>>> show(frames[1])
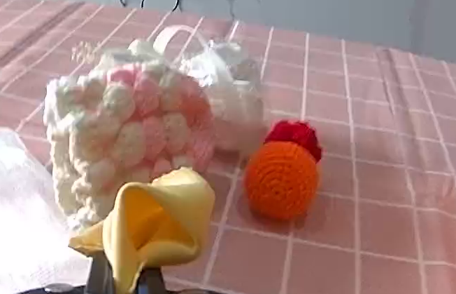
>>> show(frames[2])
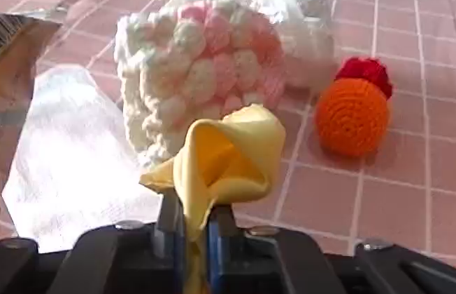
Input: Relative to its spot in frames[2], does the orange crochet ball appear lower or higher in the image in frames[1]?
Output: Lower
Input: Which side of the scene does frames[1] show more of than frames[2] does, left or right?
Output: Right
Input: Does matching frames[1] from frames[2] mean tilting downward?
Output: No
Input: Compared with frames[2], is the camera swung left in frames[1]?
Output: No
